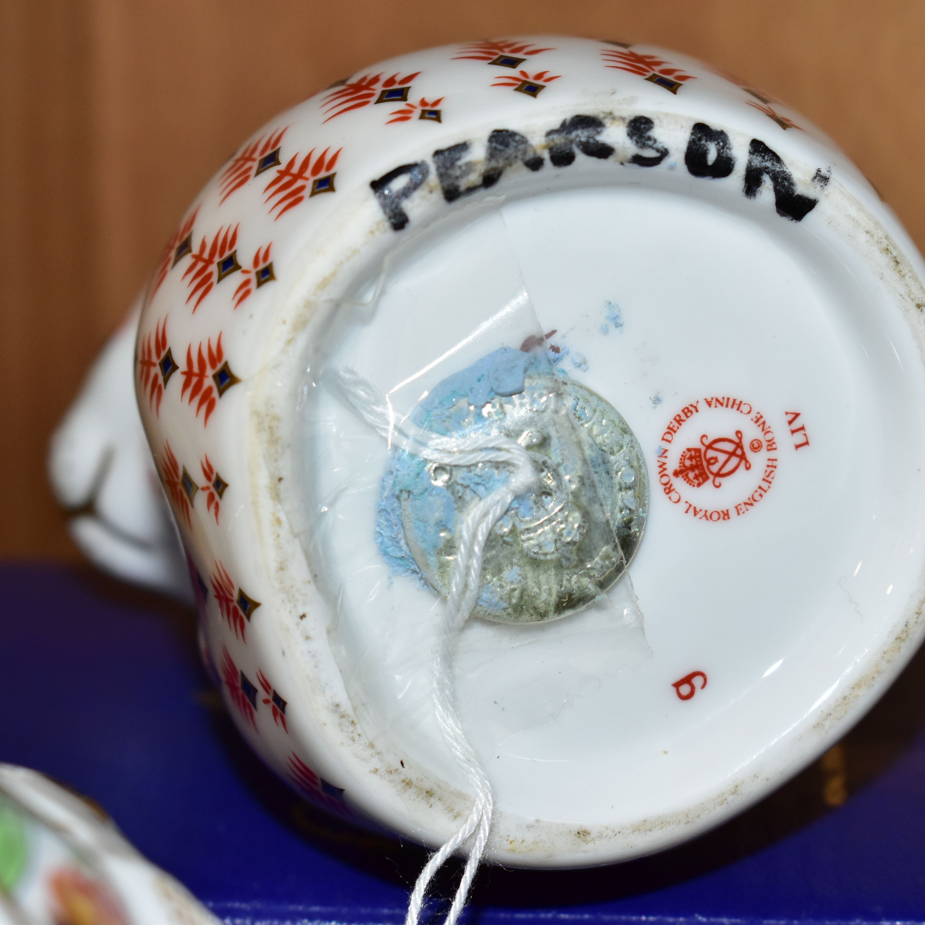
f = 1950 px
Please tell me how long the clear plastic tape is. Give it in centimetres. 4.2 centimeters
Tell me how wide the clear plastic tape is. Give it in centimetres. 2.7 centimeters
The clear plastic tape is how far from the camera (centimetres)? 16.1 centimeters
